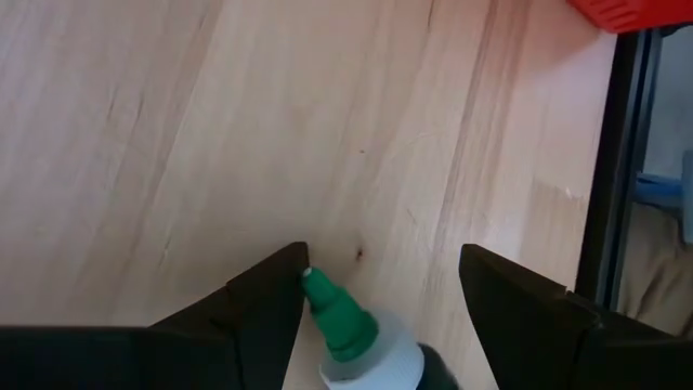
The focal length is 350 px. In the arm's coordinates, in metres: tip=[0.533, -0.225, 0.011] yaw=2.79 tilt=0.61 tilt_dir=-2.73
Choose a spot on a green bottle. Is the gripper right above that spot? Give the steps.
Green bottle: at (363, 347)
Going straight down, the gripper lands at: (358, 255)
Offset right in the picture: about -0.009 m
Offset up in the picture: about -0.024 m
Picture right, in the arm's axes = (cos(yaw), sin(yaw)) = (cos(2.79), sin(2.79)) = (-0.939, 0.344)
Picture up, in the arm's axes = (-sin(yaw), cos(yaw)) = (-0.344, -0.939)
Move = offset right * picture right + offset up * picture up = -0.009 * (-0.939, 0.344) + (-0.024) * (-0.344, -0.939) = (0.017, 0.019) m
Target = tip + move = (0.533, -0.225) + (0.017, 0.019) = (0.550, -0.206) m
Distance to move = sqrt(0.017^2 + 0.019^2) = 0.025 m
Lined up (within 0.02 m)? 0.025 >= 0.02, so no
